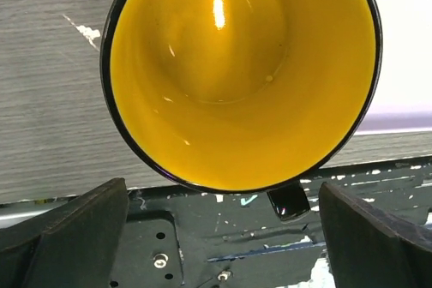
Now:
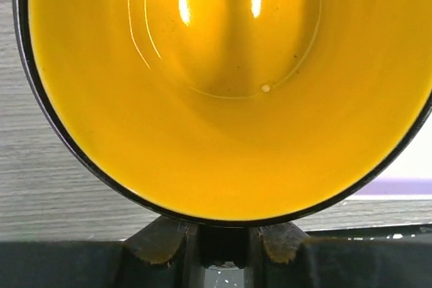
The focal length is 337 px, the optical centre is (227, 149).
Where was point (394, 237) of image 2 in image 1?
[373, 172]
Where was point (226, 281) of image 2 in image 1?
[226, 222]
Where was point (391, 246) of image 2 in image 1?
on the gripper
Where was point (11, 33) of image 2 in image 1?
out of view
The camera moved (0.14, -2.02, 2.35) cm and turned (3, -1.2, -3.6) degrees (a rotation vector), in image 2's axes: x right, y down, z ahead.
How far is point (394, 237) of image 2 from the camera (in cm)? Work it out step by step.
Match in image 1: (373, 172)
Lens distortion: small
With the camera's turn undone = (373, 172) rotated by (-3, 1.2, 3.6) degrees = (380, 200)
Shift in y = 200 - 237 = -37 px
Pixels from centre = 200 - 149 = 51 px
Depth = (focal length · move down - pixels from centre · move ahead) / shift = (337 · (-2.02) - 51 · 2.35) / (-37) = (-680.74 - 119.85) / (-37) = -800.59 / (-37) = 21.6 cm
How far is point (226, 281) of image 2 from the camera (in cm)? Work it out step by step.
Match in image 1: (226, 222)
Lens distortion: small
With the camera's turn undone = (226, 222) rotated by (-3, 1.2, 3.6) degrees = (228, 241)
Shift in y = 241 - 281 = -40 px
Pixels from centre = 241 - 149 = 92 px
Depth = (focal length · move down - pixels from centre · move ahead) / shift = (337 · (-2.02) - 92 · 2.35) / (-40) = (-680.74 - 216.2) / (-40) = -896.94 / (-40) = 22.4 cm
